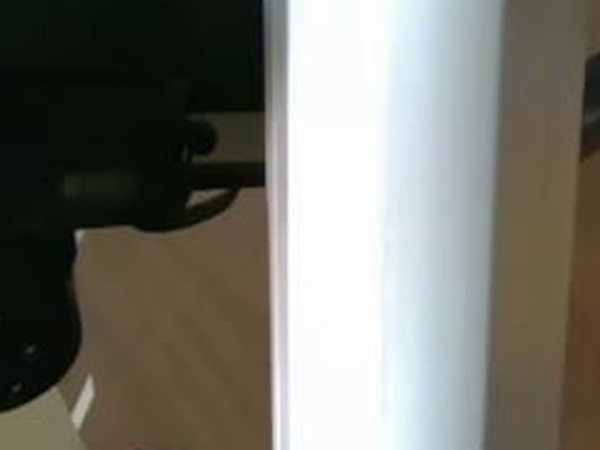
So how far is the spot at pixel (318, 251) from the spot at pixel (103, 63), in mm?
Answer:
62 millimeters.
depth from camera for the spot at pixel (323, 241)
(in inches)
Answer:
2.5 inches.
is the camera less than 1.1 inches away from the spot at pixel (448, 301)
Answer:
Nope.
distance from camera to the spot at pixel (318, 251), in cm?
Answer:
6.3 centimeters.
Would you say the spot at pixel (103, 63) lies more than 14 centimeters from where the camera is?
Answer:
Nope.
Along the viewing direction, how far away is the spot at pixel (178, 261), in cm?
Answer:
71.2 centimeters.
